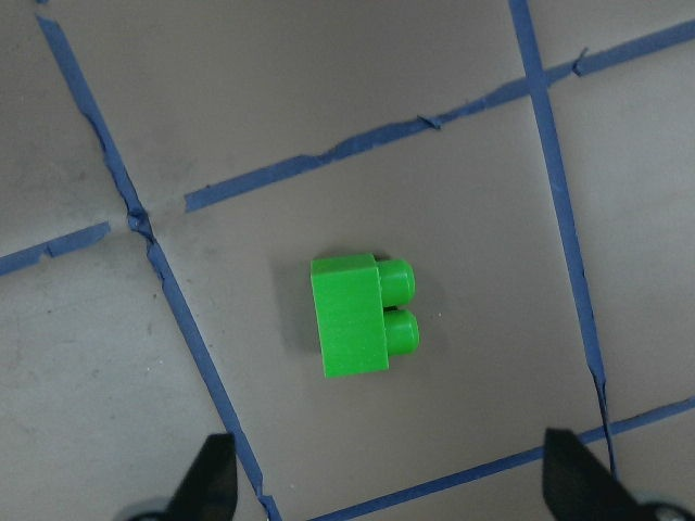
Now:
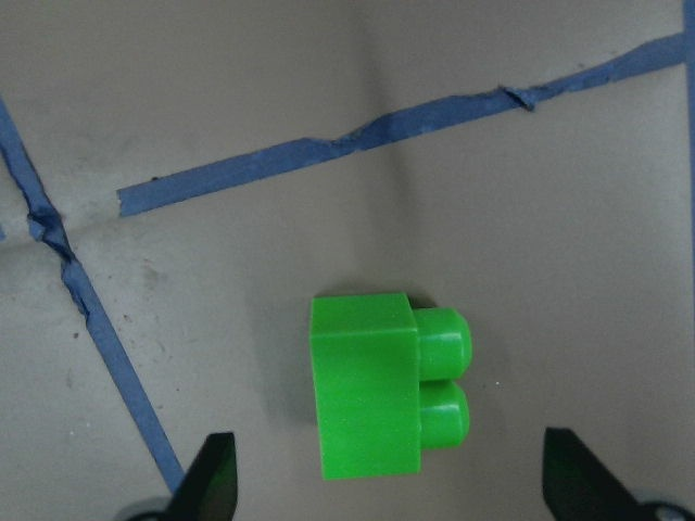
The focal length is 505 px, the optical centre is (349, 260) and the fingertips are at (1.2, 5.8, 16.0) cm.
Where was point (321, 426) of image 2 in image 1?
[322, 337]
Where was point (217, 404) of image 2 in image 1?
[250, 341]
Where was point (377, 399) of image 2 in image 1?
[356, 317]
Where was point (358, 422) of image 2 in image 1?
[345, 333]
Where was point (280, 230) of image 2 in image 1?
[288, 215]
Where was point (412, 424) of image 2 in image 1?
[380, 333]
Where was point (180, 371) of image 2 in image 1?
[225, 318]
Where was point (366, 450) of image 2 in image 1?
[352, 353]
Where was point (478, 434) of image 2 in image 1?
[429, 349]
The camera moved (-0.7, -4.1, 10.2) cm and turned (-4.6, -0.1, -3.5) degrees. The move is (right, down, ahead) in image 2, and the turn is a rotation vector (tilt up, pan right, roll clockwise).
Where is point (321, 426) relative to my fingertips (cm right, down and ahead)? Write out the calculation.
Same point in image 1: (322, 337)
Lens distortion: small
Without the rotation = (322, 337) rotated by (4.6, 0.1, 3.5) degrees = (320, 294)
Shift in y = 294 - 426 = -132 px
Pixels from centre = 294 - 260 = 34 px
Depth = (focal length × move down - pixels from centre × move ahead) / shift = (505 × (-4.1) - 34 × 10.2) / (-132) = (-2070.5 - 346.8) / (-132) = -2417.3 / (-132) = 18.3 cm
Right of the camera = (x - centre x) × depth / focal length = (321 - 349) × 18.3 / 505 = -1.0 cm
Down from the camera = (y - centre y) × depth / focal length = (426 - 260) × 18.3 / 505 = 6.0 cm
From the fingertips = (right, down, depth) - fingertips = (-1.0, 6.0, 18.3) - (1.2, 5.8, 16.0) = (-2.2, 0.2, 2.3) cm
Between the fingers? no
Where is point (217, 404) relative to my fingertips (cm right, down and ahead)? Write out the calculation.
Same point in image 1: (250, 341)
Lens distortion: small
Without the rotation = (250, 341) rotated by (4.6, 0.1, 3.5) degrees = (248, 294)
Shift in y = 294 - 404 = -110 px
Pixels from centre = 294 - 260 = 34 px
Depth = (focal length × move down - pixels from centre × move ahead) / shift = (505 × (-4.1) - 34 × 10.2) / (-110) = (-2070.5 - 346.8) / (-110) = -2417.3 / (-110) = 22.0 cm
Right of the camera = (x - centre x) × depth / focal length = (217 - 349) × 22.0 / 505 = -5.8 cm
Down from the camera = (y - centre y) × depth / focal length = (404 - 260) × 22.0 / 505 = 6.3 cm
From the fingertips = (right, down, depth) - fingertips = (-5.8, 6.3, 22.0) - (1.2, 5.8, 16.0) = (-7.0, 0.5, 6.0) cm
Between the fingers? no
